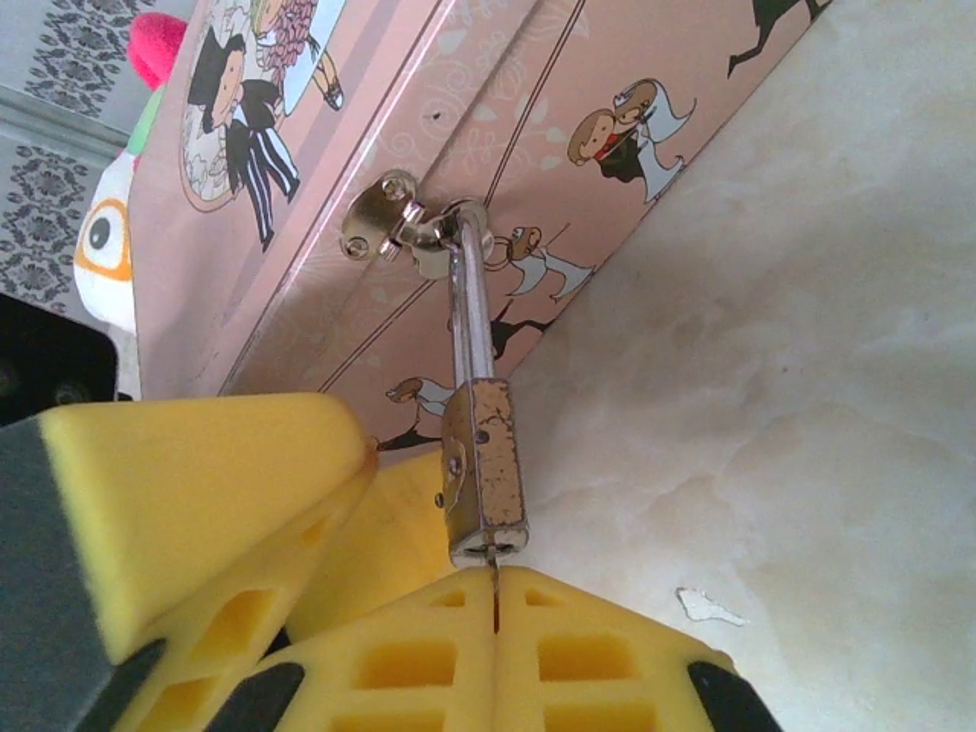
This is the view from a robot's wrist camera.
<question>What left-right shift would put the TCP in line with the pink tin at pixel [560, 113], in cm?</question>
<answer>1.5 right</answer>
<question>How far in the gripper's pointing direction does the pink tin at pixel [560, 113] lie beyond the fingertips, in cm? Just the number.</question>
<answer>7.4</answer>
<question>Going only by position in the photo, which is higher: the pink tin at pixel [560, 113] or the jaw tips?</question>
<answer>the pink tin at pixel [560, 113]</answer>
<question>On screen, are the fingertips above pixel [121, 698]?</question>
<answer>yes</answer>
